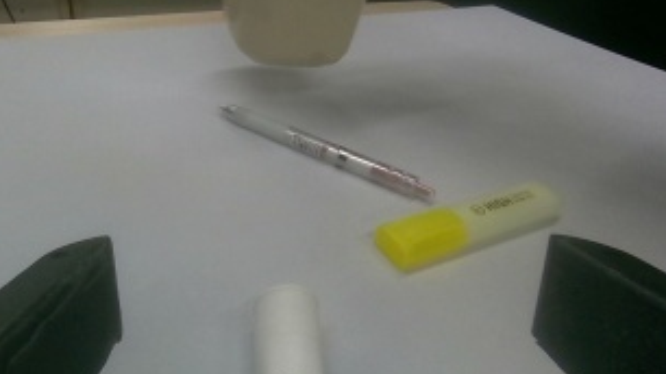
<question>Judging by the image, how wide do you think the yellow highlighter is, in inches?</question>
<answer>Roughly 1.0 in</answer>
